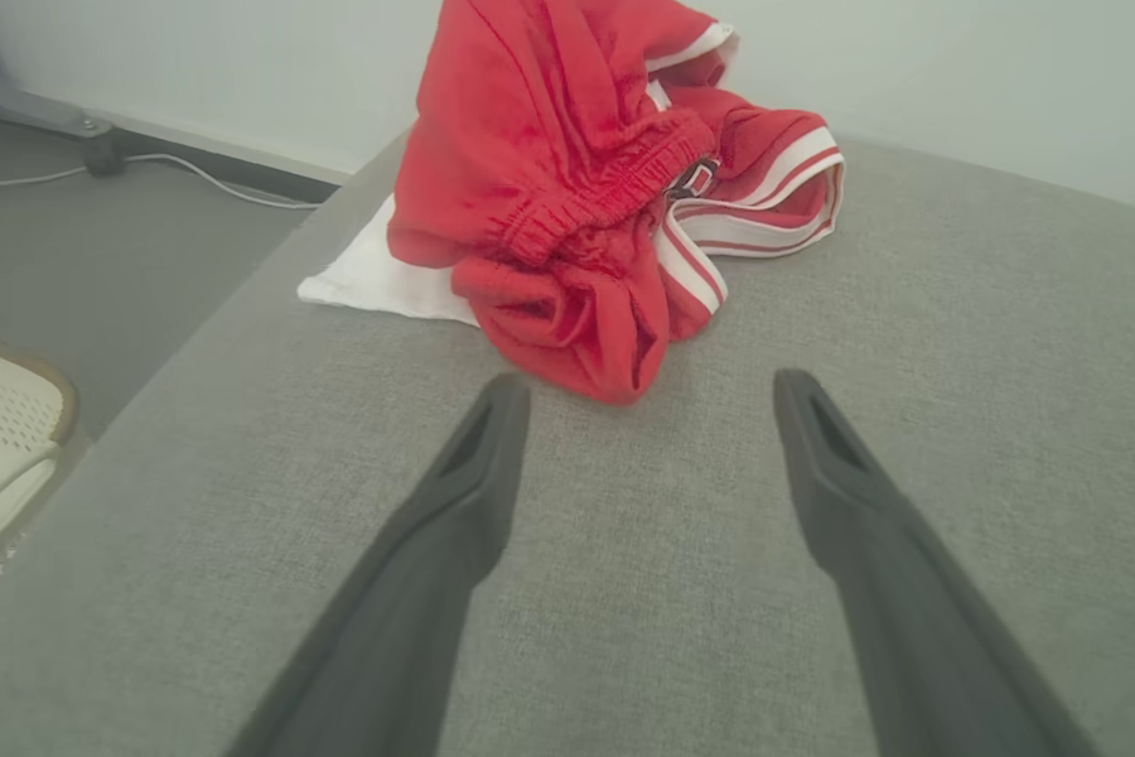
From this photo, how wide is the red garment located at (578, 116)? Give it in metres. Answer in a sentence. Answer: Side to side, the width of the red garment located at (578, 116) is about 0.154 m.
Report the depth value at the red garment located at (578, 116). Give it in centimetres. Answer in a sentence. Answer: Relative to the camera, the red garment located at (578, 116) sits at a depth of 25.2 cm.
